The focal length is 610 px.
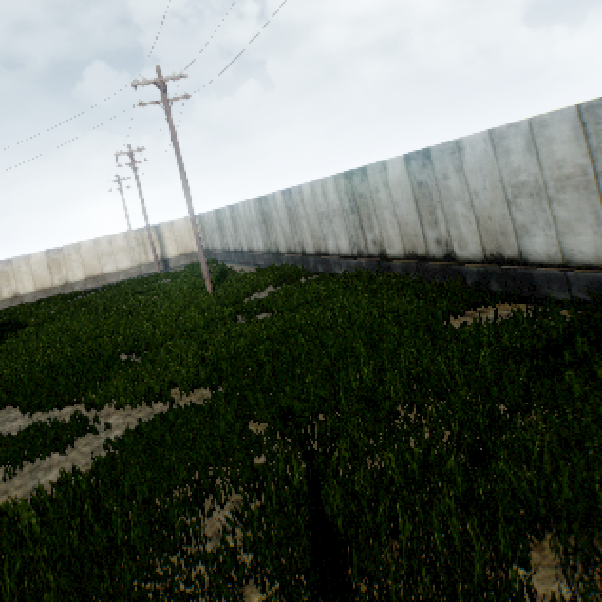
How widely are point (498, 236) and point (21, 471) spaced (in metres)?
10.4

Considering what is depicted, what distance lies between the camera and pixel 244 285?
83.7ft

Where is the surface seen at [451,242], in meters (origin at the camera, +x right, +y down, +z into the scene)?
(3.69, -1.56, 15.48)

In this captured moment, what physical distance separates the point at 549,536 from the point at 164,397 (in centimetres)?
783

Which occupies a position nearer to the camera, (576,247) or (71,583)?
(71,583)

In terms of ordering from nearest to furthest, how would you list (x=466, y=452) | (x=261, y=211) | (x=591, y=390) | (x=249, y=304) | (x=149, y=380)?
(x=466, y=452) → (x=591, y=390) → (x=149, y=380) → (x=249, y=304) → (x=261, y=211)

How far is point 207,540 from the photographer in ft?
23.0

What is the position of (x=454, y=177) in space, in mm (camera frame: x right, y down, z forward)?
(3614, -2993, 14443)

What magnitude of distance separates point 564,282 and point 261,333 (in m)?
6.78

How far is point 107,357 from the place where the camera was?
16.6m

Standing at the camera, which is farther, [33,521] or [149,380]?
[149,380]

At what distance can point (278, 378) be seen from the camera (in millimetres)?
11346

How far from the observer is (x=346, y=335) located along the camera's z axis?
13.0 metres

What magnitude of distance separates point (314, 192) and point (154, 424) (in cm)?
1447

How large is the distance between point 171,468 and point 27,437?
173 inches

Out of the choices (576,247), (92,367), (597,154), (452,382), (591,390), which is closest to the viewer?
(591,390)

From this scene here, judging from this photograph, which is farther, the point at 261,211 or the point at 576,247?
the point at 261,211

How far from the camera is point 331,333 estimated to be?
12.7 meters

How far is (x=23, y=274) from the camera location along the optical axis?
4431 centimetres

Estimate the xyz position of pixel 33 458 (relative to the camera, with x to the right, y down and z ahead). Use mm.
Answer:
(-4486, 2546, 10425)

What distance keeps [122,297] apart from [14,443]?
20.9m

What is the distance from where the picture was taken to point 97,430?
11.6 metres

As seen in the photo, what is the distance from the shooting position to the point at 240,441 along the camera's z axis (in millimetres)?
9210
